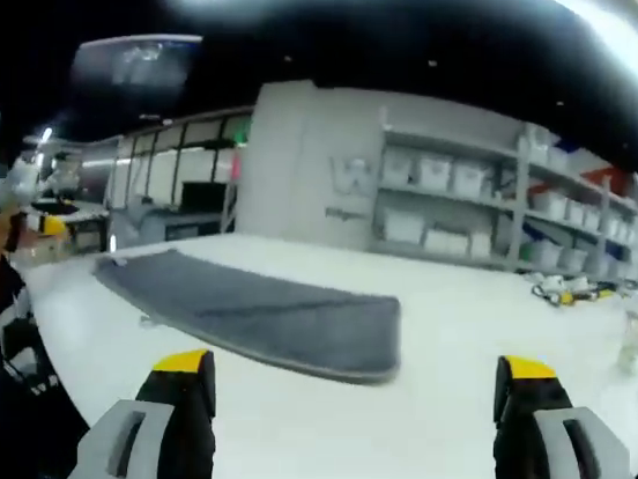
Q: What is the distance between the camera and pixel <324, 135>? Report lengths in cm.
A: 283.7cm
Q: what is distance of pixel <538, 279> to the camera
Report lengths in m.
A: 0.778m
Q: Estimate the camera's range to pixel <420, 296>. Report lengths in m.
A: 0.577m
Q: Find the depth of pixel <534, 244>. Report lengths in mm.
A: 2012mm
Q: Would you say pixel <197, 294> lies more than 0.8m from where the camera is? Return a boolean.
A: false
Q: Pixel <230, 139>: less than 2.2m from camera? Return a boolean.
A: false
